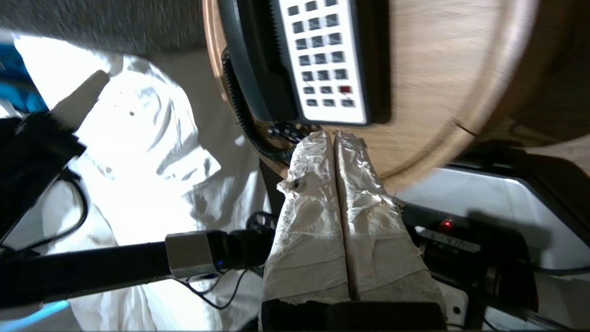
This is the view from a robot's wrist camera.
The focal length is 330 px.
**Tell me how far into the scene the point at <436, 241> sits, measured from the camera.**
694 millimeters

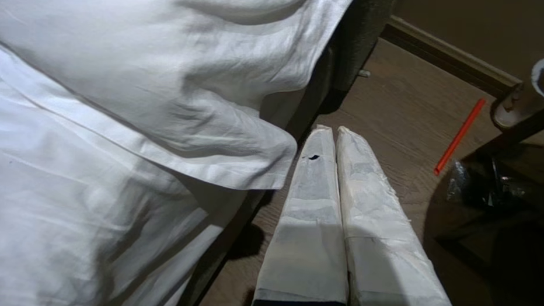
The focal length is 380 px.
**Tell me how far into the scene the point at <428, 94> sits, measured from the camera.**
921 millimeters

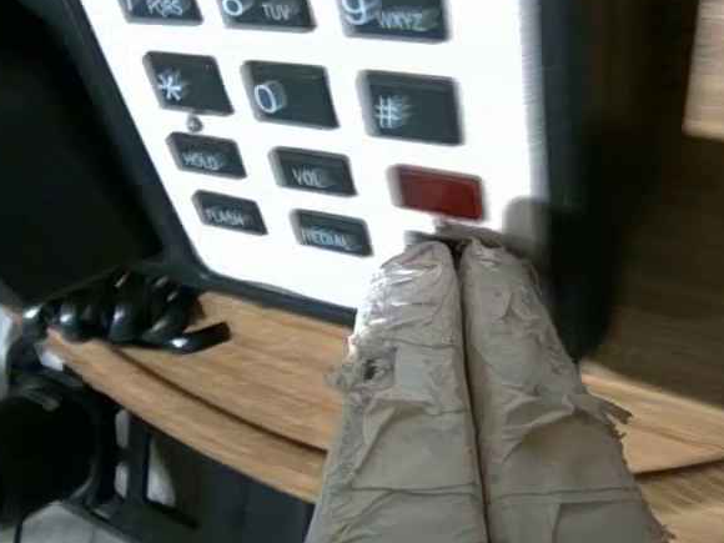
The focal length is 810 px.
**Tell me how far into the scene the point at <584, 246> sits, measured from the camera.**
121 millimeters

